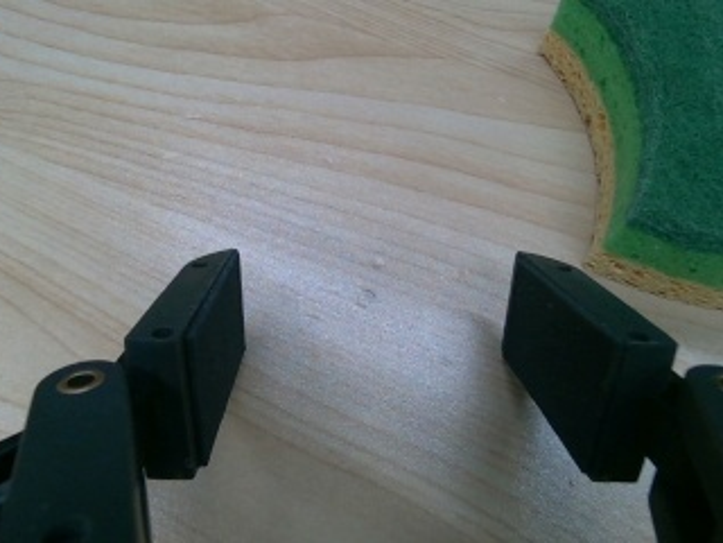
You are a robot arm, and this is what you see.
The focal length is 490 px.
the surface at 520,313 range from camera - 92 millimeters
distance from camera to the surface at 584,26 - 139 millimeters
foreground pick, the surface at 107,66 vs the surface at 656,213 - The surface at 656,213
